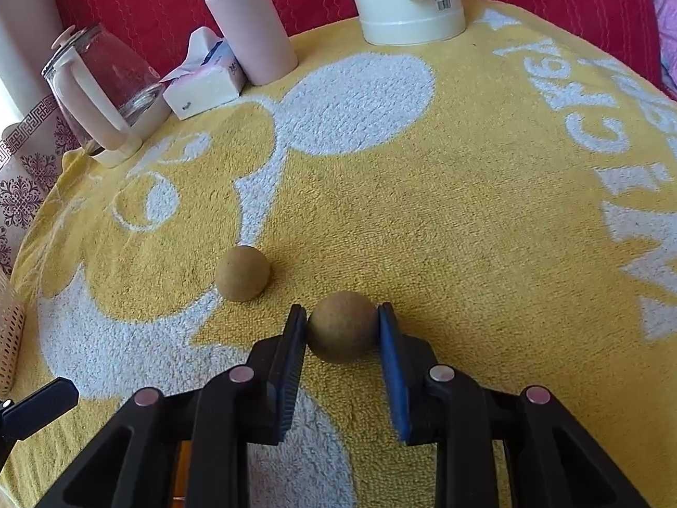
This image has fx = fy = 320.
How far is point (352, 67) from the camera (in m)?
0.273
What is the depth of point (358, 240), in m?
0.155
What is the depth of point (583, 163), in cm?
13.8
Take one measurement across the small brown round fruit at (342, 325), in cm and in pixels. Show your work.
Physical size ≈ 2.7 cm
Edges: (342, 291), (342, 363)
Size in the image = 363 - 291 = 72 px
